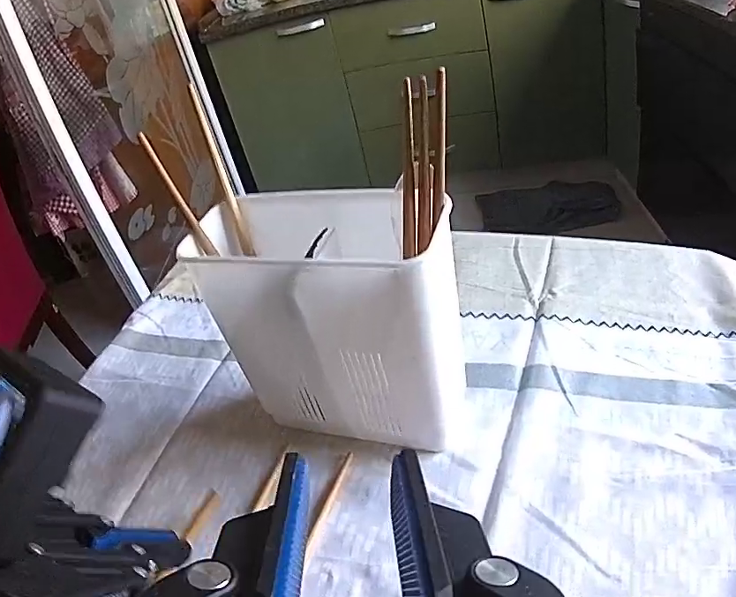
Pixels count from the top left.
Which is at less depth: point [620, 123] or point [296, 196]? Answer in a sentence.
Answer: Comparing how far point [620, 123] and point [296, 196] are from the camera, the nearer is point [296, 196].
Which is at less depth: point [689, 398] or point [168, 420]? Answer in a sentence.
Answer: Comparing how far point [689, 398] and point [168, 420] are from the camera, the nearer is point [689, 398].
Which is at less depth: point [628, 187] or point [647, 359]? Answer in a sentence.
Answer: Comparing how far point [628, 187] and point [647, 359] are from the camera, the nearer is point [647, 359].
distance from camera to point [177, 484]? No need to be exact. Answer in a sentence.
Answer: The range from the camera to point [177, 484] is 36 cm.
